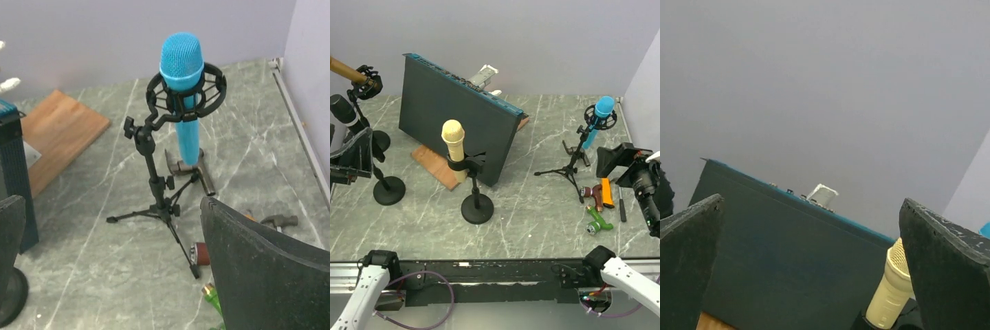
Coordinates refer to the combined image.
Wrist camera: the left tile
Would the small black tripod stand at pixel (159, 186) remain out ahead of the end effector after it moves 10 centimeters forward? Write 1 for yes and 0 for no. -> 1
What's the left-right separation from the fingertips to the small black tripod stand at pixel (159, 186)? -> About 5.9 centimeters to the right, I think.
